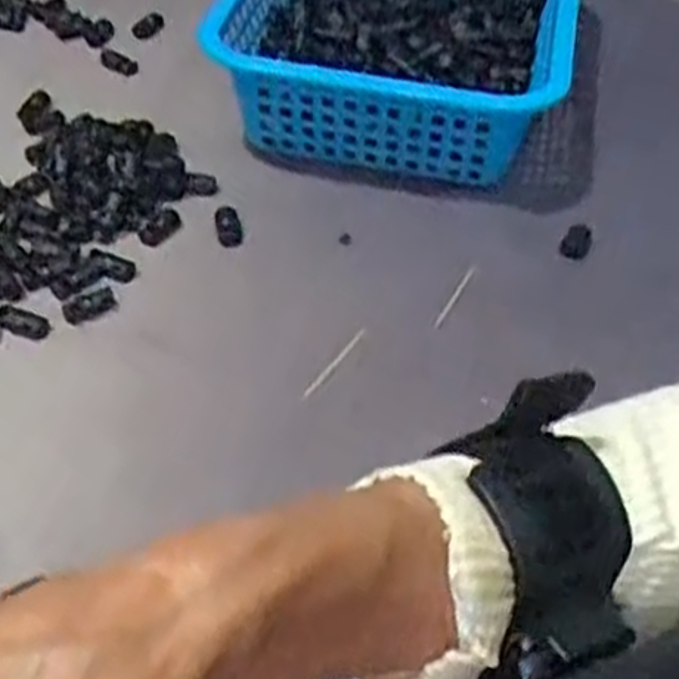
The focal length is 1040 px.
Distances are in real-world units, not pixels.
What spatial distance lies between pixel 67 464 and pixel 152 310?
111mm

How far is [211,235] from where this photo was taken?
1.988ft

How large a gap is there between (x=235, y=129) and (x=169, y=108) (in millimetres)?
68

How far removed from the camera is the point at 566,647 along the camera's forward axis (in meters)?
0.243

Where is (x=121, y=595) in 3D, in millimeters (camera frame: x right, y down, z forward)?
(-41, 48, 192)

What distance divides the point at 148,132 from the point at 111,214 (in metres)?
0.087

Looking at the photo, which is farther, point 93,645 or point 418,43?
point 418,43

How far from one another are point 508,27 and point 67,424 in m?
0.410

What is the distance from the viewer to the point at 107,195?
613mm

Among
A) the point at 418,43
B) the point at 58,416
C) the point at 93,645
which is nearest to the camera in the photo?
the point at 93,645

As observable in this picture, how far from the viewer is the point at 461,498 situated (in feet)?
0.783

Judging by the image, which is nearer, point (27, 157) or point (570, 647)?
point (570, 647)

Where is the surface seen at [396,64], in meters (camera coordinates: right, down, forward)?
(0.036, -0.173, 0.663)

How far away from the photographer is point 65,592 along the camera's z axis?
191mm

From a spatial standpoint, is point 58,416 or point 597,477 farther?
point 58,416

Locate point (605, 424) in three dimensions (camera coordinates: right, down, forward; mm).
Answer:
(72, 23, 278)

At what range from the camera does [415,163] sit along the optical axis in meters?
0.651

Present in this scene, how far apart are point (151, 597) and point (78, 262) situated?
1.359 feet

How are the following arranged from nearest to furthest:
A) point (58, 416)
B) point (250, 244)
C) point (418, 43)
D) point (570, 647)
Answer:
point (570, 647) → point (58, 416) → point (250, 244) → point (418, 43)

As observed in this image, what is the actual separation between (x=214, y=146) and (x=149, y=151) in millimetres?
56

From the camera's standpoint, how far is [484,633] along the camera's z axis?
0.224 meters

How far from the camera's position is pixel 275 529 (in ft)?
0.677

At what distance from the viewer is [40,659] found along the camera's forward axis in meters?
0.177
